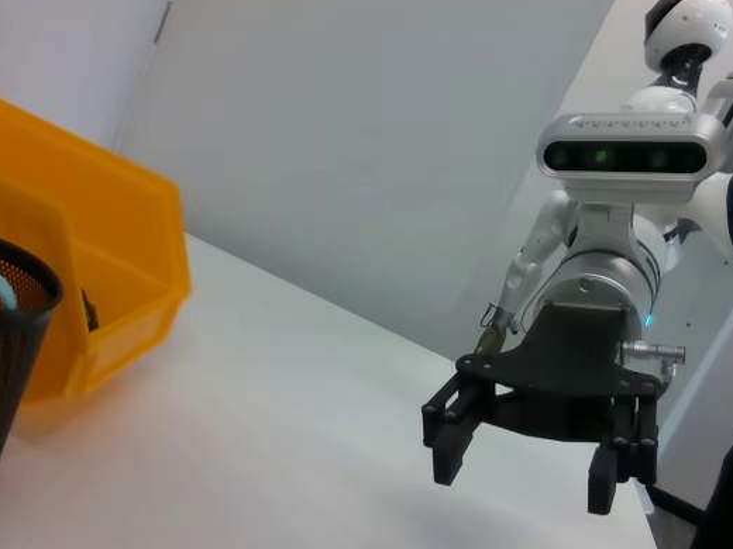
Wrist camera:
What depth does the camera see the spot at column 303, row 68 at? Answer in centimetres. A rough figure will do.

85 centimetres

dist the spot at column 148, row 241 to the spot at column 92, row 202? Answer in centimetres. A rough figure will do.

4 centimetres

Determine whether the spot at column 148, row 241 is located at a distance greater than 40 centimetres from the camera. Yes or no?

yes

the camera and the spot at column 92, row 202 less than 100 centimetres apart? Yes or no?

yes

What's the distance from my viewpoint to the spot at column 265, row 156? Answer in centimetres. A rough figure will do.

88 centimetres

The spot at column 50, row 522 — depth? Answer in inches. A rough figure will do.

15 inches

